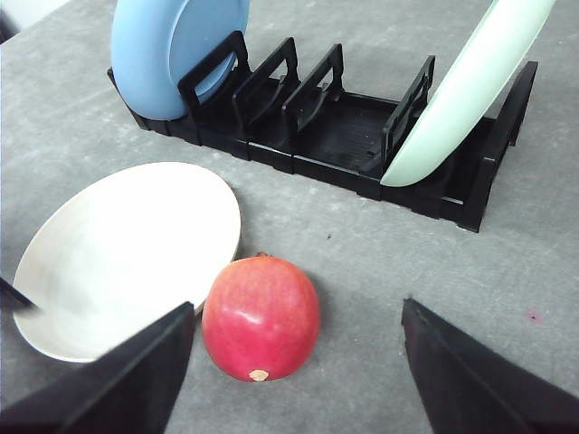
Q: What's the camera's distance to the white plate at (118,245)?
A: 39.1 centimeters
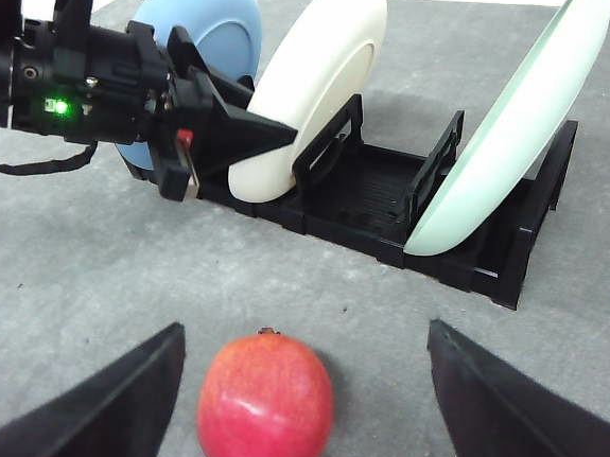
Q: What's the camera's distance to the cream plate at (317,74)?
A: 30.6 centimeters
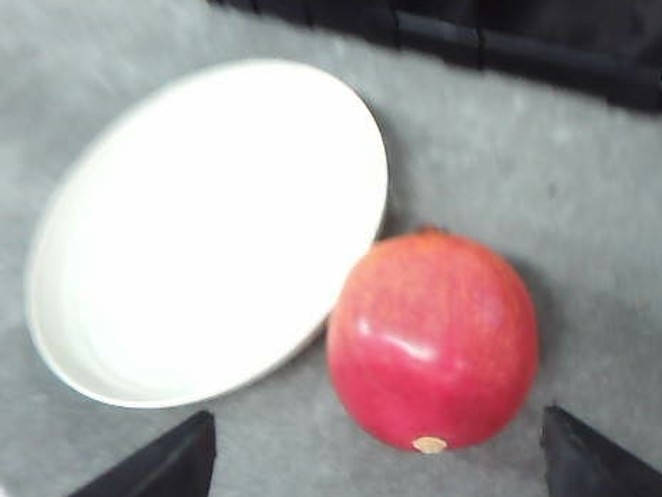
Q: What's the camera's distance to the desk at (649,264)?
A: 25.5 centimeters
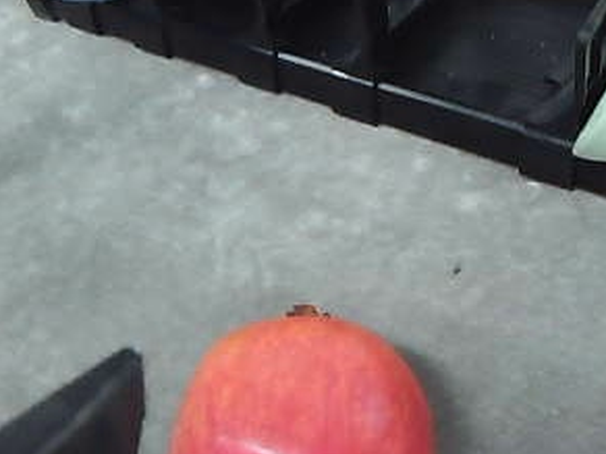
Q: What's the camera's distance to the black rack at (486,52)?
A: 41.0 centimeters
